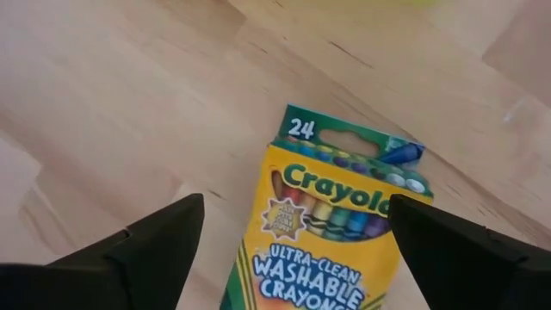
According to the camera on the gripper, do we move up or down to point at the green-yellow crayon box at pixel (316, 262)? down
Left/right offset of the green-yellow crayon box with respect to the end effector? 1.0 centimetres to the right
how far ahead of the gripper tips is the green-yellow crayon box along its axis 1.1 centimetres
